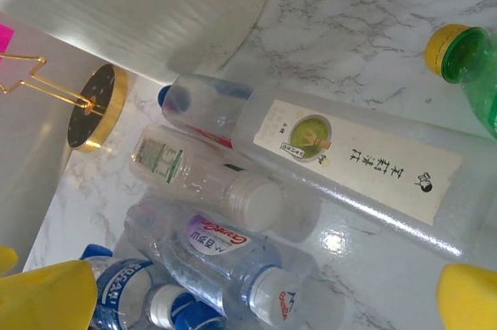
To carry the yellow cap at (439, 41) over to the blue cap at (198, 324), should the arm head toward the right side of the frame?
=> No
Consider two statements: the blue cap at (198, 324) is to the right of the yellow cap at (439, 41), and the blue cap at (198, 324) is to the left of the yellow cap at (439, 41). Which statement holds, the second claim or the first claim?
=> The second claim
